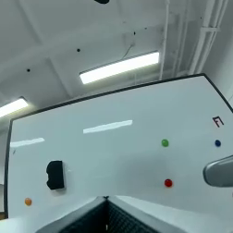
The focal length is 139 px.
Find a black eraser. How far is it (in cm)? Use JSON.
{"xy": [54, 175], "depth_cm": 49.6}
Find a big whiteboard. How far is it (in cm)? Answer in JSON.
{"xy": [116, 154], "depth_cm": 54.4}
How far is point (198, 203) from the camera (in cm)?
40.2
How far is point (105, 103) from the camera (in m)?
0.685
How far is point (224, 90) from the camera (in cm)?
204.6
